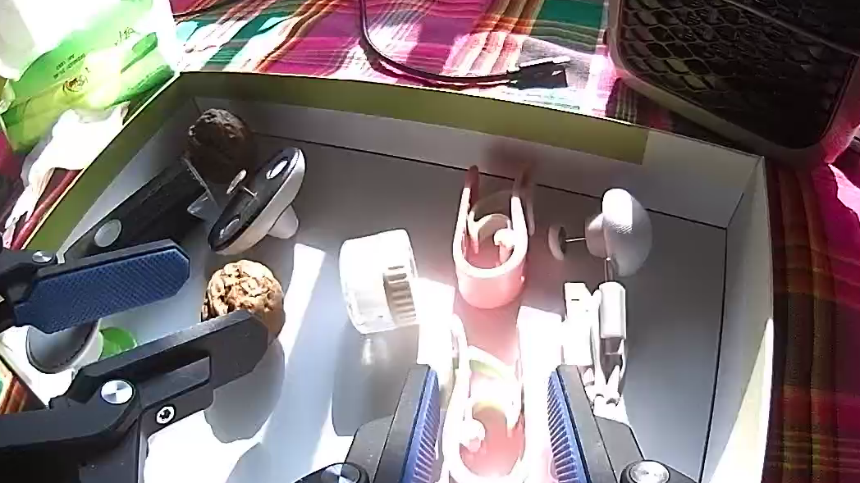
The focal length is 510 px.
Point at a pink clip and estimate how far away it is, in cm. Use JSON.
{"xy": [489, 248], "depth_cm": 15.0}
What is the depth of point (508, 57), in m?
0.237
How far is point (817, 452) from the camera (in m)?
0.117
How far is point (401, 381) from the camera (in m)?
0.139
